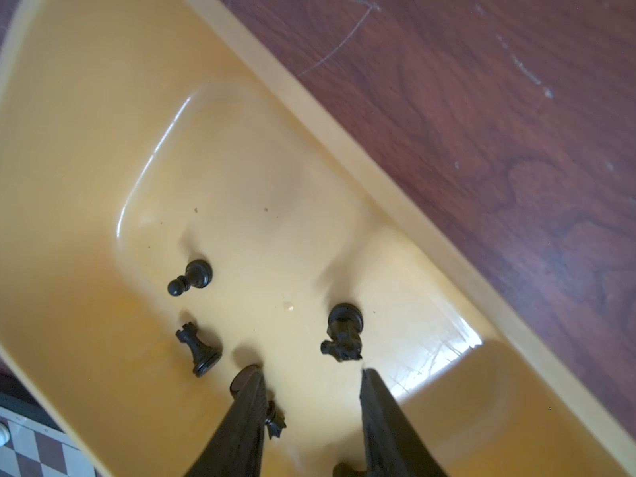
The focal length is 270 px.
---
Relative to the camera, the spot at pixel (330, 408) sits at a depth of 15.8 cm.
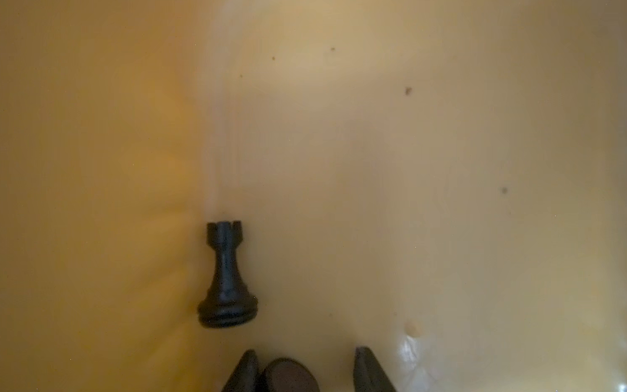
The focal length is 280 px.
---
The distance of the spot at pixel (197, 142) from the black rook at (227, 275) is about 3.9 cm.
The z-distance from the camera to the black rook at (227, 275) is 8.2 cm.
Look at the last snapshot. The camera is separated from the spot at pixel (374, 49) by 9.1 cm.
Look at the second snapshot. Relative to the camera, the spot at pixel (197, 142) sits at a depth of 8.8 cm.
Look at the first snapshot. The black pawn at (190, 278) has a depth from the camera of 14.8 cm.
